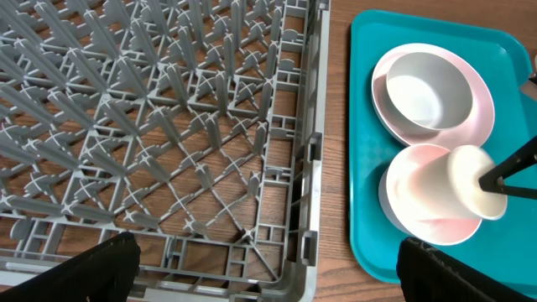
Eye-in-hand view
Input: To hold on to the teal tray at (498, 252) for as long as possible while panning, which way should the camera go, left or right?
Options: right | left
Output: right
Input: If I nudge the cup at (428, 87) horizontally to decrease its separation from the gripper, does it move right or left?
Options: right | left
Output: left
